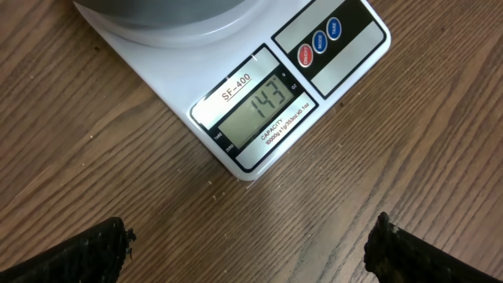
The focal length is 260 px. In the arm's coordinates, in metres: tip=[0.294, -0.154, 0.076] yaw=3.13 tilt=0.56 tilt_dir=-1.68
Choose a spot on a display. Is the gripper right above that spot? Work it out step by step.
Display: at (263, 102)
Where the gripper would land: (243, 202)
Gap right in the image ≈ 0.011 m
Gap up in the image ≈ 0.066 m
Image right, in the arm's axes = (cos(yaw), sin(yaw)) = (cos(3.13), sin(3.13)) = (-1.000, 0.012)
Image up, in the arm's axes = (-sin(yaw), cos(yaw)) = (-0.012, -1.000)
Move = gap right × image right + gap up × image up = 0.011 × (-1.000, 0.012) + 0.066 × (-0.012, -1.000) = (-0.012, -0.066) m
New position = tip + move = (0.294, -0.154) + (-0.012, -0.066) = (0.282, -0.220) m
Distance to move = √((-0.012)² + (-0.066)²) = 0.067 m
Lined up (within 0.02 m)? 0.067 ≥ 0.02, so no
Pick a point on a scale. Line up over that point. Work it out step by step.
Scale: at (157, 71)
Where the gripper would land: (243, 202)
Gap right in the image ≈ -0.056 m
Gap up in the image ≈ 0.083 m
Image right, in the arm's axes = (cos(yaw), sin(yaw)) = (cos(3.13), sin(3.13)) = (-1.000, 0.012)
Image up, in the arm's axes = (-sin(yaw), cos(yaw)) = (-0.012, -1.000)
Move = gap right × image right + gap up × image up = -0.056 × (-1.000, 0.012) + 0.083 × (-0.012, -1.000) = (0.055, -0.084) m
New position = tip + move = (0.294, -0.154) + (0.055, -0.084) = (0.349, -0.238) m
Distance to move = √(0.055² + (-0.084)²) = 0.100 m
Already lined up (within 0.02 m)? 0.100 ≥ 0.02, so no
